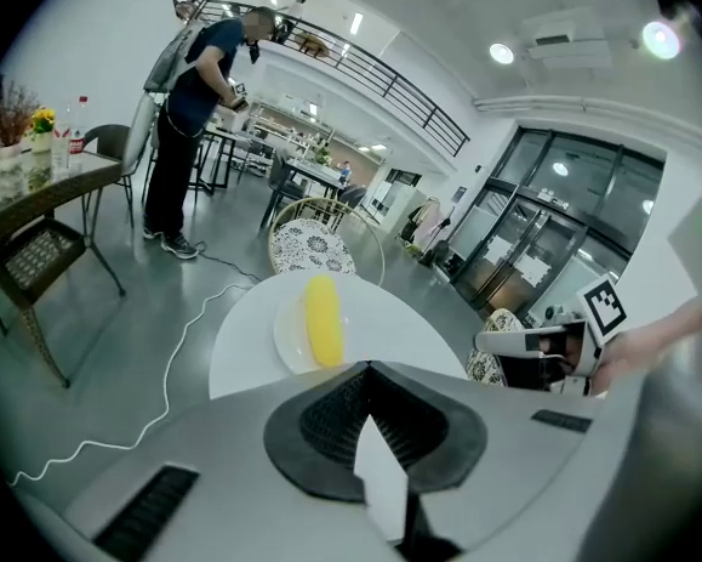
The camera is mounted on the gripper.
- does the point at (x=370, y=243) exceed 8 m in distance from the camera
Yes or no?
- no
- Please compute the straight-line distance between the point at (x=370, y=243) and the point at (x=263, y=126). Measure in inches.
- Around 147.1 in.
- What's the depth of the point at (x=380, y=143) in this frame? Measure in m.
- Roughly 4.370 m.
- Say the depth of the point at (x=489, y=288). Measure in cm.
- Somewhere near 320.4 cm.
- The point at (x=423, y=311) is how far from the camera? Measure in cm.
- About 235.8 cm.
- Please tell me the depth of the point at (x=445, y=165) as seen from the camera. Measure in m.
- That's 4.158 m.
